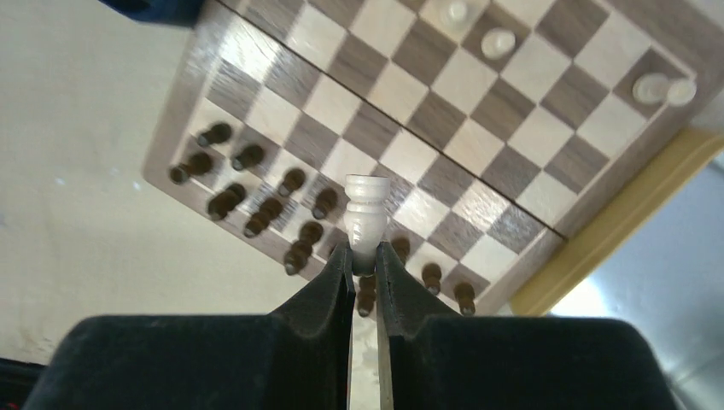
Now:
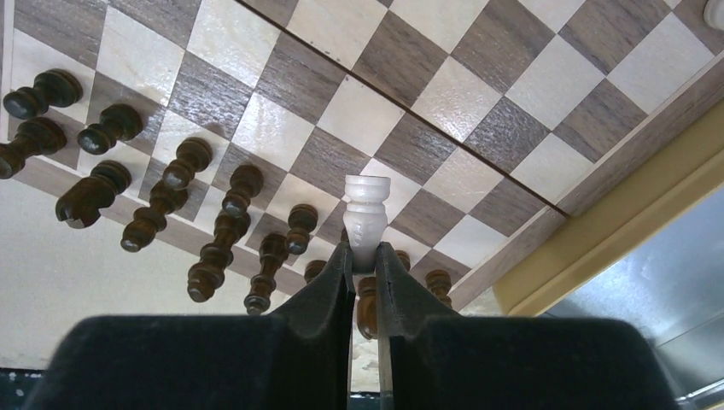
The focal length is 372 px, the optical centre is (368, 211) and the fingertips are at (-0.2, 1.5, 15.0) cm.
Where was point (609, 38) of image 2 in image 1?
[573, 108]
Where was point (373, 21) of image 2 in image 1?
[420, 96]
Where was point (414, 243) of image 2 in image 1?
[445, 257]
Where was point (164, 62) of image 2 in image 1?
[287, 119]
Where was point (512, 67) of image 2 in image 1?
[510, 124]
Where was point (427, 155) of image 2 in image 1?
[454, 185]
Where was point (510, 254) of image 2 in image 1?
[520, 270]
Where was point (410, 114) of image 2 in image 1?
[442, 155]
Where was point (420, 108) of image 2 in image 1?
[449, 151]
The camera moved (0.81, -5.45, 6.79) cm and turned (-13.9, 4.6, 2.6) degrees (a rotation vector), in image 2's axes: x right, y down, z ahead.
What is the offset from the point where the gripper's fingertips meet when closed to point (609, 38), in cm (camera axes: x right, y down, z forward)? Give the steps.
Match in image 1: (573, 108)
Lens distortion: small
Corrected for the turn = (573, 108) rotated by (13.9, -4.6, -2.6) degrees = (547, -1)
Disparity in x = 547 − 609 = -62 px
Pixels from centre = 547 − 368 = 179 px
Depth = (focal length × move right − pixels from centre × move ahead) / disparity = (372 × 0.81 − 179 × 6.79) / (-62) = (301.32 − 1215.41) / (-62) = -914.09 / (-62) = 14.7 cm
Right of the camera ≈ 9.6 cm
Down from the camera ≈ -7.0 cm
From the fingertips = (right, down, depth) − fingertips = (9.6, -7.0, 14.7) − (-0.2, 1.5, 15.0) = (9.8, -8.5, -0.3) cm
Between the fingers? no
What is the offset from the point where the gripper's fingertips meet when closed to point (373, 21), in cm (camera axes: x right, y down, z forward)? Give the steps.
Match in image 1: (420, 96)
Lens distortion: small
Corrected for the turn = (420, 96) rotated by (13.9, -4.6, -2.6) degrees = (386, -14)
Disparity in y = -14 − 21 = -35 px
Pixels from centre = -14 − 211 = -225 px
Depth = (focal length × move down − pixels from centre × move ahead) / disparity = (372 × (-5.45) − (-225) × 6.79) / (-35) = (-2027.4 − (-1527.75)) / (-35) = -499.65 / (-35) = 14.3 cm
Right of the camera = (x − centre x) × depth / focal length = (373 − 368) × 14.3 / 372 = 0.2 cm
Down from the camera = (y − centre y) × depth / focal length = (21 − 211) × 14.3 / 372 = -7.3 cm
From the fingertips = (right, down, depth) − fingertips = (0.2, -7.3, 14.3) − (-0.2, 1.5, 15.0) = (0.4, -8.8, -0.7) cm
Between the fingers? no
